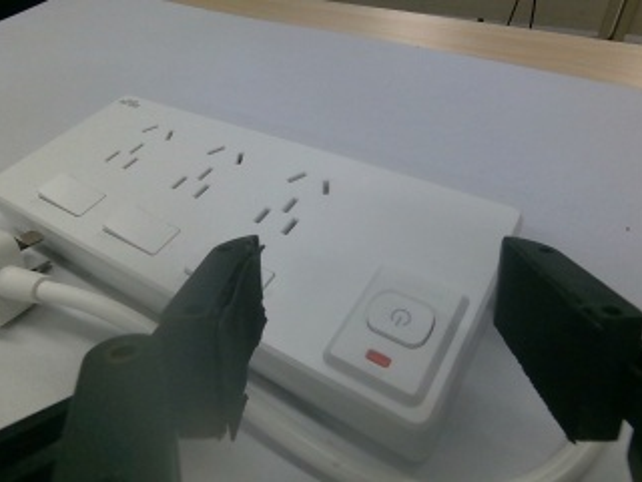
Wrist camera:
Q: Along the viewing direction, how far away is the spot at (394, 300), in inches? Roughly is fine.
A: 5
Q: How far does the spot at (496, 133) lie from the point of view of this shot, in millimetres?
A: 217
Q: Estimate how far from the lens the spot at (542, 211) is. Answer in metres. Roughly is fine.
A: 0.18
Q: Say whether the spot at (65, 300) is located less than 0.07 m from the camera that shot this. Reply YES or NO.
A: NO
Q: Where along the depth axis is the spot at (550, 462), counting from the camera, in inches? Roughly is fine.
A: 4
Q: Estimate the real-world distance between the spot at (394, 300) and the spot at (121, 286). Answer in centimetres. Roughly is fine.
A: 11
